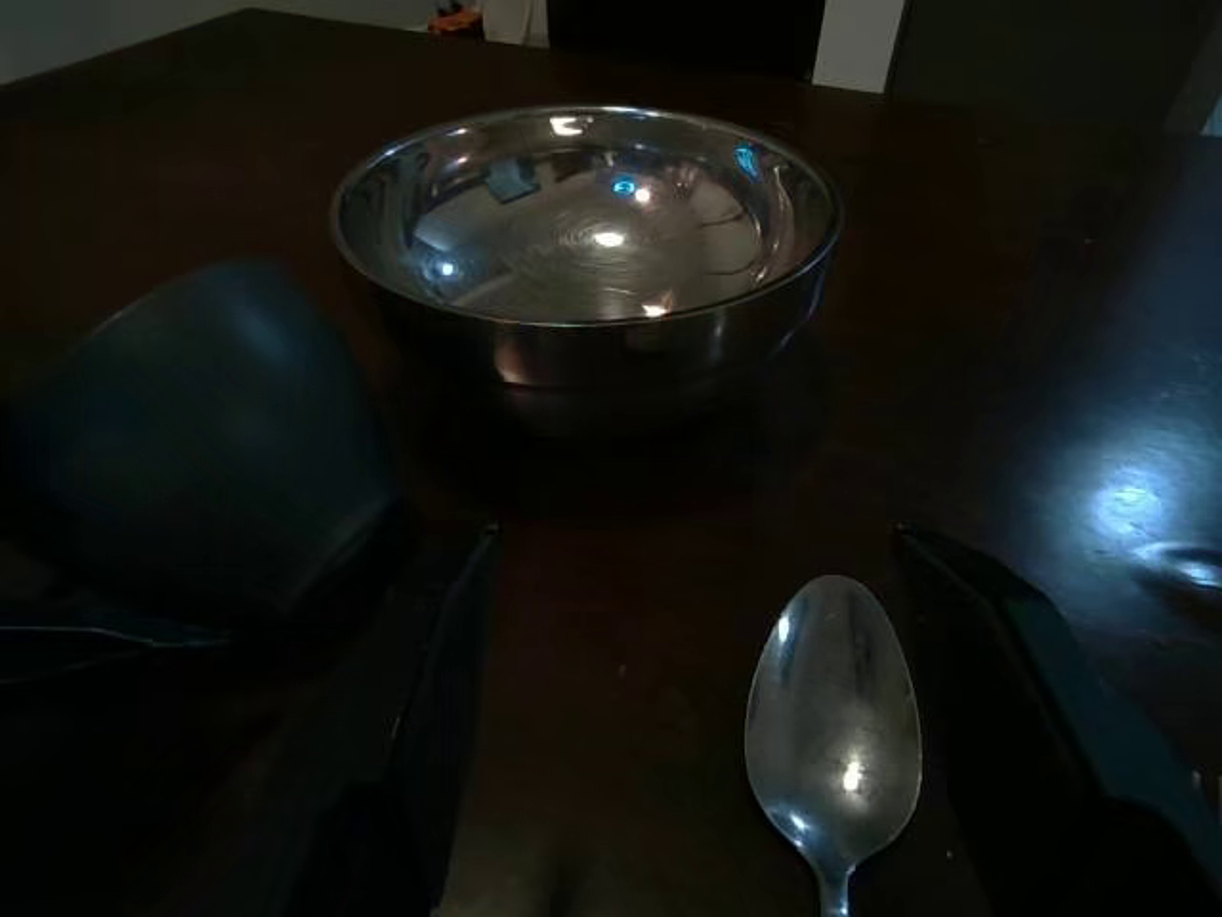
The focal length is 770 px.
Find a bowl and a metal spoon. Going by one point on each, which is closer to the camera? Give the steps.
Bowl: at (585, 211), depth ≈ 29.3 cm
Metal spoon: at (835, 717), depth ≈ 16.4 cm
Compare the depths: 16.4 < 29.3
Closer: metal spoon
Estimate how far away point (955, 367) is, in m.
0.300
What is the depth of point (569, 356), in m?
0.193
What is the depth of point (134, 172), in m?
0.409
